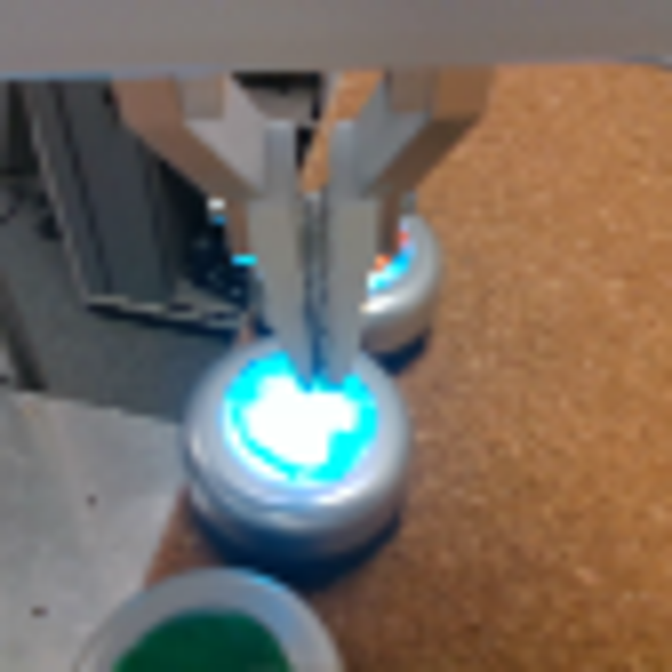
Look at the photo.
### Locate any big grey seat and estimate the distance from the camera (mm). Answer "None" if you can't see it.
None

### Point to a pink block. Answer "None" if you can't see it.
None

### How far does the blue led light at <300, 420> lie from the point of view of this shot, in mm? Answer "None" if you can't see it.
Roughly 245 mm from the viewpoint.

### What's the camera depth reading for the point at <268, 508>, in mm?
The point at <268, 508> sits about 235 mm away.

